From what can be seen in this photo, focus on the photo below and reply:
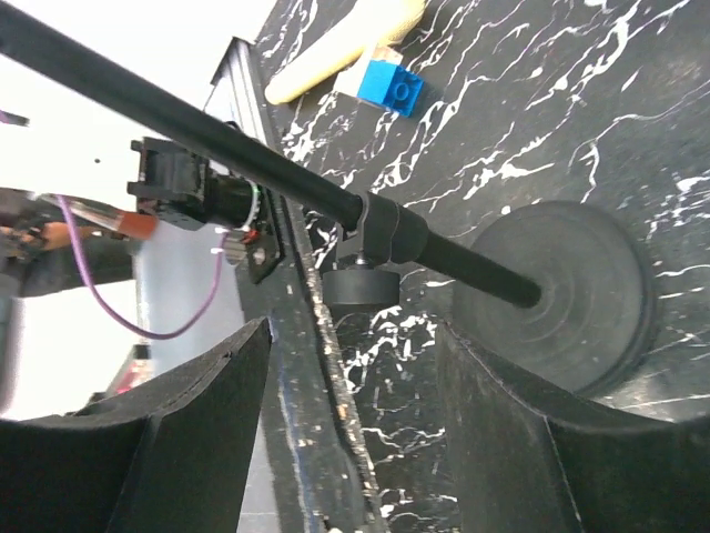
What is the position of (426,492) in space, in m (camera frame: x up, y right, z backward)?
(-0.156, 0.050, -0.306)

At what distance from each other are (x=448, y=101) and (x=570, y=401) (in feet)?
0.982

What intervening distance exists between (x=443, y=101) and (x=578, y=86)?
10.6 cm

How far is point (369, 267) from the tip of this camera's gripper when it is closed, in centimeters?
2.4

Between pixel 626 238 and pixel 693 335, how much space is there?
56 millimetres

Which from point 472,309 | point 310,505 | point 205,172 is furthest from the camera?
point 205,172

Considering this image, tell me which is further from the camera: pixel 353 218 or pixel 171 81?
pixel 171 81

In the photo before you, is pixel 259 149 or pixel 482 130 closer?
pixel 259 149

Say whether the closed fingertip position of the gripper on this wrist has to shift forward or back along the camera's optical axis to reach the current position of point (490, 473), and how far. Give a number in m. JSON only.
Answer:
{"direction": "back", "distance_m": 0.063}

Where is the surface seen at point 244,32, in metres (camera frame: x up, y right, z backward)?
(0.369, -0.172, -0.669)

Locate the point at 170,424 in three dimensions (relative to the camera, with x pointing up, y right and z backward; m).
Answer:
(-0.024, -0.030, -0.069)

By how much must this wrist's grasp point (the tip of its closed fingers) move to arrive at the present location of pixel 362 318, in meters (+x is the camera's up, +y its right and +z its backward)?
(-0.021, 0.007, -0.230)

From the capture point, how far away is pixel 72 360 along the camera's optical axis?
5.750ft

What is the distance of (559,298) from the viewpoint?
0.241 m

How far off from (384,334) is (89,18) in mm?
613

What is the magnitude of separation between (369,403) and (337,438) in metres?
0.060

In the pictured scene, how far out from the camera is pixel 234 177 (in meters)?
0.535

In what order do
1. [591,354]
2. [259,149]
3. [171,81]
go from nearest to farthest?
[259,149] < [591,354] < [171,81]

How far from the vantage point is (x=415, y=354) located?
32.9cm

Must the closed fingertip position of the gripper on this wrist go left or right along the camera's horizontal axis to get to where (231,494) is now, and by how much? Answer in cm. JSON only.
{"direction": "left", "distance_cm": 2.8}

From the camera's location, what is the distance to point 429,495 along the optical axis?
303 millimetres

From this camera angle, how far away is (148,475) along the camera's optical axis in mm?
62

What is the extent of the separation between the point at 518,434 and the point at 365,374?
0.303 m

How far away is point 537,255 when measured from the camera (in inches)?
9.99

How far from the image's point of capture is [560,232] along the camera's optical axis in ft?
0.812

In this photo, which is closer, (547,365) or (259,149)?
(259,149)

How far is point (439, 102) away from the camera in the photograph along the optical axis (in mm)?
341
